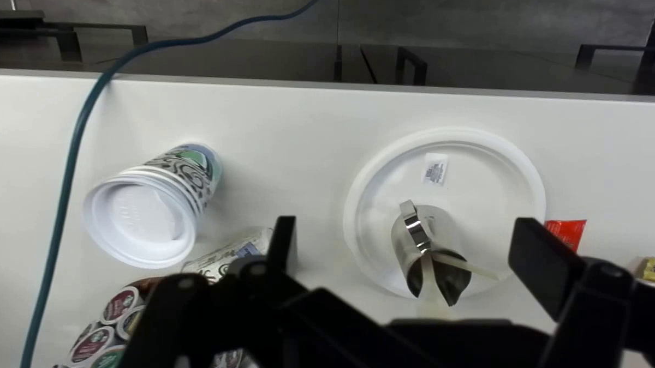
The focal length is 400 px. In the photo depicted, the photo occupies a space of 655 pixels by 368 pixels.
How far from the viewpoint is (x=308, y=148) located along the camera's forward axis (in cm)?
44.7

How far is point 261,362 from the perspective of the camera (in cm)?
11.0

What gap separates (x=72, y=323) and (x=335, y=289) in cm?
37.7

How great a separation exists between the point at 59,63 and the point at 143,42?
41.8 centimetres

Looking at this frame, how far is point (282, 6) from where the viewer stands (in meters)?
1.17

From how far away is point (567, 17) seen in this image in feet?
3.77

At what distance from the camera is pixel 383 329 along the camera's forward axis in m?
0.09

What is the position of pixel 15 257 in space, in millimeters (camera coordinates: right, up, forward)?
(-406, -96, 521)

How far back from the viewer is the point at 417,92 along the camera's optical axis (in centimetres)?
42.3

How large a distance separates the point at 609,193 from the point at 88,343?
0.60 meters

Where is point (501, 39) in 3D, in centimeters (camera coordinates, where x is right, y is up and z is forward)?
(50.9, 42.4, 117.6)

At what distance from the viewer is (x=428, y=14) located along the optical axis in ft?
3.79

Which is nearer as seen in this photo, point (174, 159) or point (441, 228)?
point (174, 159)

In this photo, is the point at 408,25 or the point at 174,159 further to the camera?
the point at 408,25

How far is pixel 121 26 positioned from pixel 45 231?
0.70 m

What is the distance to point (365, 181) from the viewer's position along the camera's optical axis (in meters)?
0.44

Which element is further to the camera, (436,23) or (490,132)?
(436,23)

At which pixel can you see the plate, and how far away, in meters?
(486, 189), 0.458 meters
